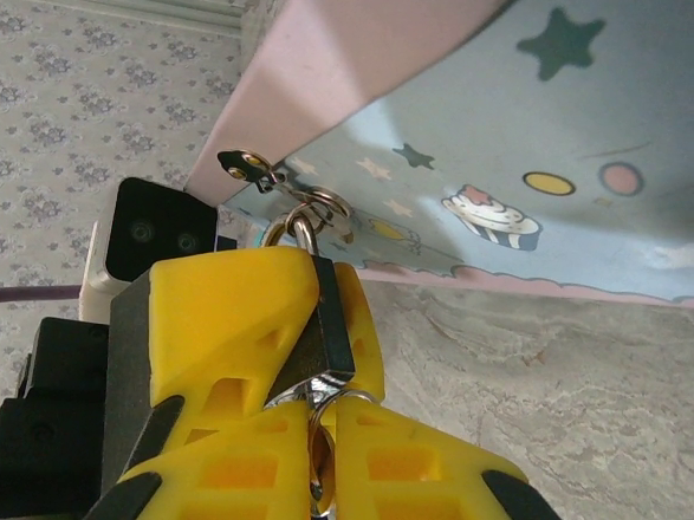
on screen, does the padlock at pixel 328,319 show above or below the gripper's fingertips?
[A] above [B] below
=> [A]
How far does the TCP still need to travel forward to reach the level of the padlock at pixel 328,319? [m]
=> 0.009 m
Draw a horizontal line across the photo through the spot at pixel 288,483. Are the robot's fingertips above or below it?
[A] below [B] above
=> [B]
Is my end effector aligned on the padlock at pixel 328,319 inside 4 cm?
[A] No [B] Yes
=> [B]
